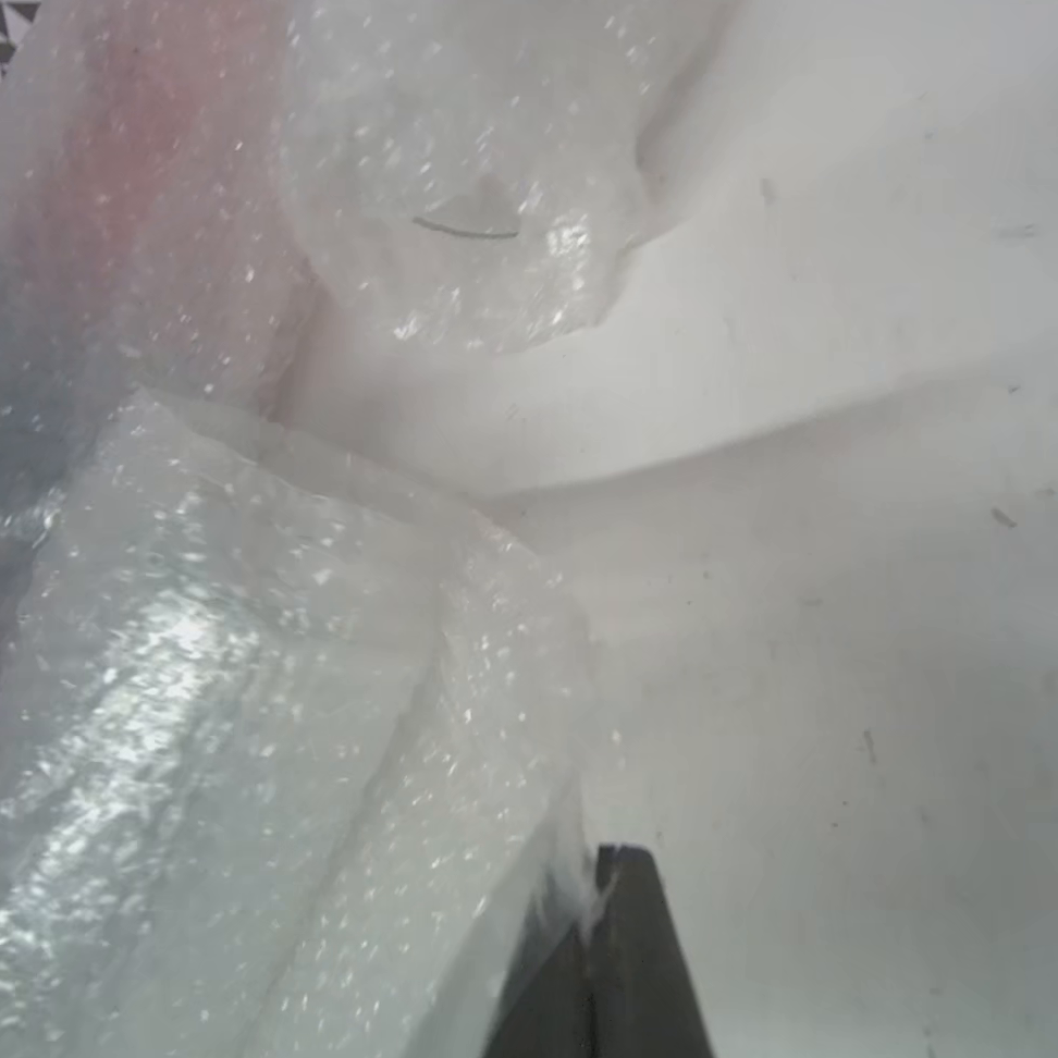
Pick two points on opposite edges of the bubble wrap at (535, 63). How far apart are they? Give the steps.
Real size ≈ 10.1 cm
Opposite edges: (294, 37), (675, 79)
Size in the image = √((675 − 294)² + (79 − 37)²) = 383 px
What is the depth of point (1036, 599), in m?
0.134
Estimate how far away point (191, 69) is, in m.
0.270
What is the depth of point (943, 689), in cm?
13.7
